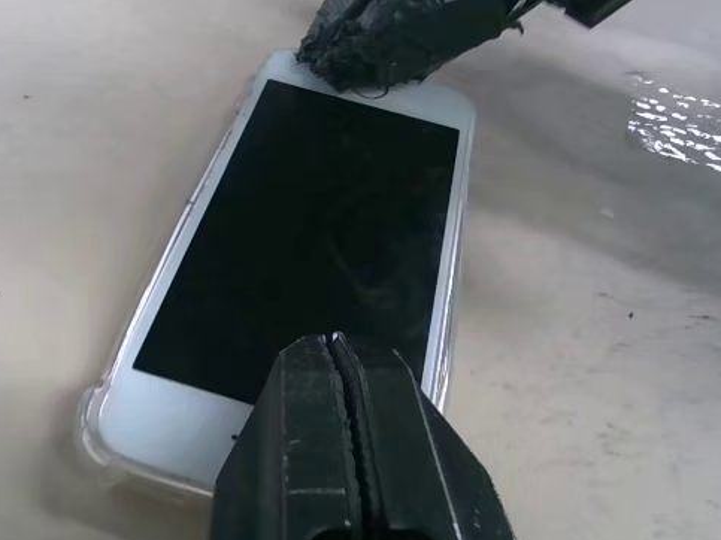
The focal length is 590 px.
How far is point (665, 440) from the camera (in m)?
0.115
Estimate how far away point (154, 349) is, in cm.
10.9
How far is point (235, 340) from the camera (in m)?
0.111
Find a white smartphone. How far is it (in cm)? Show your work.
Location: (320, 227)
Endpoints: (177, 229), (447, 373)
Size in pixels = √((447 - 177)² + (373 - 229)²) = 306 px
True size ≈ 6.3 cm
Distance = focal length · true size / size in pixels = 590 · 6.3 / 306 = 12.1 cm
